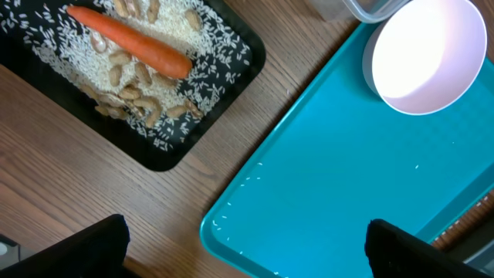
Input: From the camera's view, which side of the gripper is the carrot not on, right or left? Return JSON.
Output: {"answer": "right"}
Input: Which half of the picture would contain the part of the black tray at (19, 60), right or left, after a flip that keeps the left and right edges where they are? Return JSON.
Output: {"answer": "left"}
